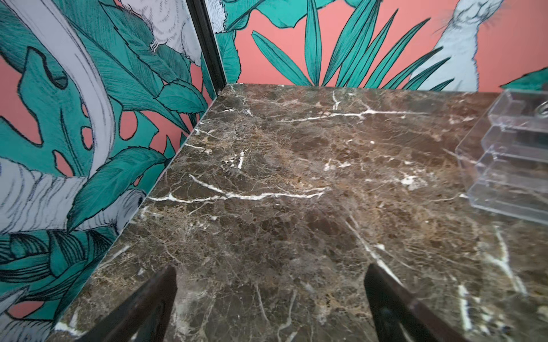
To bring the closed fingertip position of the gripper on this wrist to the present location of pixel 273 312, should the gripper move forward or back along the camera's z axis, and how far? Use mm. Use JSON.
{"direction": "forward", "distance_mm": 110}

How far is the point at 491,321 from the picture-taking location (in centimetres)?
18.2

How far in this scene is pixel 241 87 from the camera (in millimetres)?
500

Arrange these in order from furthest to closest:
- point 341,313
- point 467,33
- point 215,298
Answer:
1. point 467,33
2. point 215,298
3. point 341,313

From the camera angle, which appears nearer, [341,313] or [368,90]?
[341,313]

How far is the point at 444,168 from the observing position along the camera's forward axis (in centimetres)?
28.9

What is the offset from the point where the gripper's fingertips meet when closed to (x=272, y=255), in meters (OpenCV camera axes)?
(0.006, 0.054, 0.146)

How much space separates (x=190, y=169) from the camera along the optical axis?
34.4 centimetres

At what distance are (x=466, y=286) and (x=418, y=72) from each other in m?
0.405

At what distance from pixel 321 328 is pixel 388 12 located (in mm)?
499

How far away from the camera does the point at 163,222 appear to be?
284 mm

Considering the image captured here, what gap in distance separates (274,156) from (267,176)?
0.137 feet

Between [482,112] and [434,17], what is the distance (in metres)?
0.186

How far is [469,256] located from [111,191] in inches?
19.21

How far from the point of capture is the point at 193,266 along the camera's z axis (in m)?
0.242

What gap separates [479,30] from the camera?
14.03 inches

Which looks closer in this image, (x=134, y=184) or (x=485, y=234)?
(x=485, y=234)

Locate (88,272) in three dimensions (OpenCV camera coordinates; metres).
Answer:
(-0.269, 0.151, 0.288)

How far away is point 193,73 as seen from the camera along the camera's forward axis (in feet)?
1.534

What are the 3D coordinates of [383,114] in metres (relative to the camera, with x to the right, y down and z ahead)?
(0.227, -0.094, 0.379)

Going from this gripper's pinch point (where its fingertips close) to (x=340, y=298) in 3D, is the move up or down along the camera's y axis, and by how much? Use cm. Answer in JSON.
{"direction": "down", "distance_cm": 8.2}

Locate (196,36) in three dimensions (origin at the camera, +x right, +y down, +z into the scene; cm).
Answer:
(-17.1, -28.6, 45.8)

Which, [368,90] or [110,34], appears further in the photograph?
[368,90]

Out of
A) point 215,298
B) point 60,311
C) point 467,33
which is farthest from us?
point 467,33

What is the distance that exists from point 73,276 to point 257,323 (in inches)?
10.65

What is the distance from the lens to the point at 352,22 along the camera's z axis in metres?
0.395

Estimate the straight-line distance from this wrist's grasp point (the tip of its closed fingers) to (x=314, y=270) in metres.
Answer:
0.155
